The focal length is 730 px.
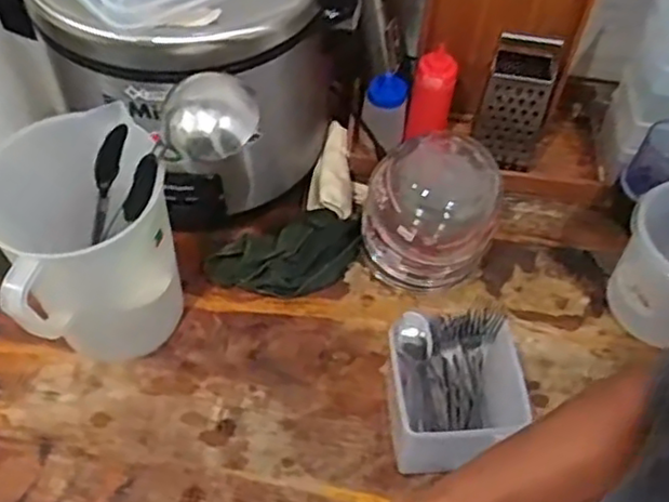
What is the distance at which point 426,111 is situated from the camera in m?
1.125

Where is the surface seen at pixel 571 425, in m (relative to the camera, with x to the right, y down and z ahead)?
(0.175, 0.129, 0.540)

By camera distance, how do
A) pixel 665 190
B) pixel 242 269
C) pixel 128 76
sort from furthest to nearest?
pixel 242 269, pixel 665 190, pixel 128 76

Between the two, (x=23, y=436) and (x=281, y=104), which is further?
(x=281, y=104)

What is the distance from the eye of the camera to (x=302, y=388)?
929 mm

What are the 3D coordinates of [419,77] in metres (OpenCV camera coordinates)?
(0.125, -0.255, 1.070)

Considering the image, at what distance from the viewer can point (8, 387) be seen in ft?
2.979

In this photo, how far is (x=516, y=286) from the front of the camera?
103.8cm

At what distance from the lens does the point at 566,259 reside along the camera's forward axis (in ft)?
3.447

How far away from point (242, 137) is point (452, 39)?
574 millimetres

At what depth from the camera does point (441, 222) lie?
36.75 inches

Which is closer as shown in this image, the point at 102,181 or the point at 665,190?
the point at 102,181

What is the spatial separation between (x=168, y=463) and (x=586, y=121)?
84.5 centimetres

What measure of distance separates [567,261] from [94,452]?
2.255 feet

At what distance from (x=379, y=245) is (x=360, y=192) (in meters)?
0.161

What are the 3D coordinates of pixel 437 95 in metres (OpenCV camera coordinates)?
(0.153, -0.231, 1.083)

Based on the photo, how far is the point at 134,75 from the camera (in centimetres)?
80.9

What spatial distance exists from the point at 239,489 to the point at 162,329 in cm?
23.1

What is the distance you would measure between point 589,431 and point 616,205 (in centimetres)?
59.7

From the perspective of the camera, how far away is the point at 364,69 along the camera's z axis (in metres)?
1.157

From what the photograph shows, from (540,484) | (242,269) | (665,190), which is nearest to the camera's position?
(540,484)

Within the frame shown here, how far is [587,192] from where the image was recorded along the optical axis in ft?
3.595

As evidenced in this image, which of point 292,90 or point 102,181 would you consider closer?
point 102,181
